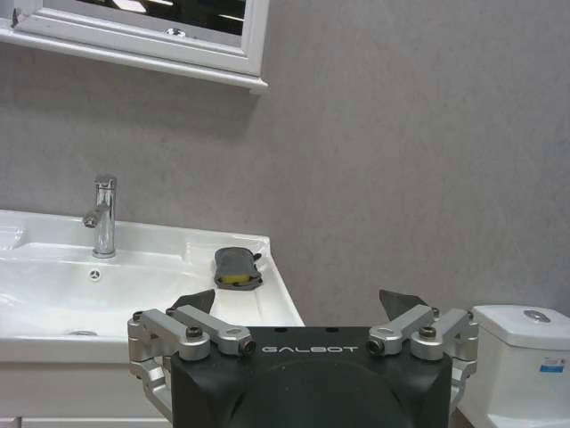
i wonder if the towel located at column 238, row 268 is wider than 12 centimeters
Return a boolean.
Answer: false
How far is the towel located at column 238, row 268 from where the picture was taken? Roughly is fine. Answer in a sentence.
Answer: Seen from the camera, the towel located at column 238, row 268 lies at a depth of 77 centimeters.
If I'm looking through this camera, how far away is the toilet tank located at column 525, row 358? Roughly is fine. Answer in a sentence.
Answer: The toilet tank located at column 525, row 358 has a depth from the camera of 98 centimeters.
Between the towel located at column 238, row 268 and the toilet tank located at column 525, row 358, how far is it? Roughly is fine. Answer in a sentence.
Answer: The towel located at column 238, row 268 lies at a distance from the toilet tank located at column 525, row 358 of about 87 centimeters.
